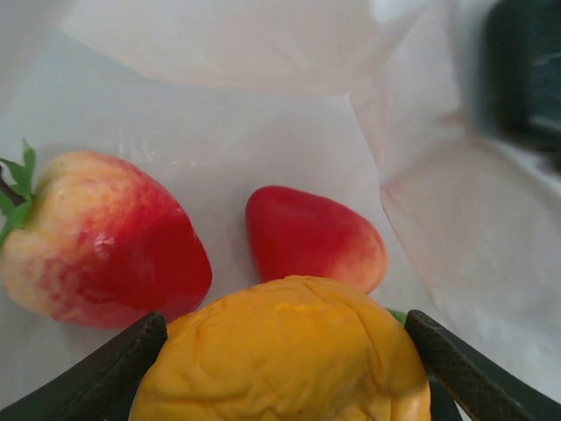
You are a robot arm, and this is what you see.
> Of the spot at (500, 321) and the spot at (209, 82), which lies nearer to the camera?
The spot at (209, 82).
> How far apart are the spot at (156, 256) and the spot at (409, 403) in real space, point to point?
0.094 meters.
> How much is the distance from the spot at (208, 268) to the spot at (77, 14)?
0.156 meters.
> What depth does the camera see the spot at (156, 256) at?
0.126 meters.
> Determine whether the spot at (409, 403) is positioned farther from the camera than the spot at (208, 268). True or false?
False.
